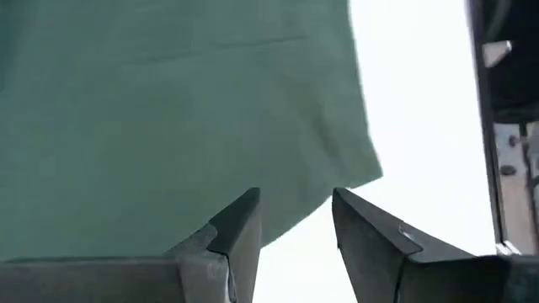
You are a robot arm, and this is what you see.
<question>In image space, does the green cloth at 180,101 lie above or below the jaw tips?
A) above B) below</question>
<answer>A) above</answer>
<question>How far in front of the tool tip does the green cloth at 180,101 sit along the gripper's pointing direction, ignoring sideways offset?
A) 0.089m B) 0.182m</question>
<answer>A) 0.089m</answer>
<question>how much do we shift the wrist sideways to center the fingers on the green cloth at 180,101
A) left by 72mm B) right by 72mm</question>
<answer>A) left by 72mm</answer>
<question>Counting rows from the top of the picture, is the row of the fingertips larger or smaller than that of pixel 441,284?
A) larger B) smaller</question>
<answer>B) smaller</answer>
